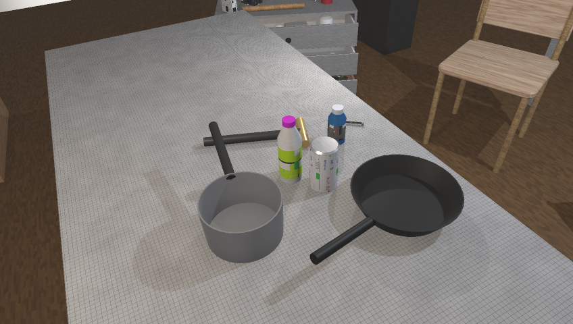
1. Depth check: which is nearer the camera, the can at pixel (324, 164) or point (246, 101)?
The can at pixel (324, 164).
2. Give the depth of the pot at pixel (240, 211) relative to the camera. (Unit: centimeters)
Approximately 87.9 centimeters.
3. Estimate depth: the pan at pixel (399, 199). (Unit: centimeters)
Approximately 89.0 centimeters.
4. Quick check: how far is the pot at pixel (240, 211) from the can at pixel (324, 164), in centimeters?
Approximately 21.3 centimeters.
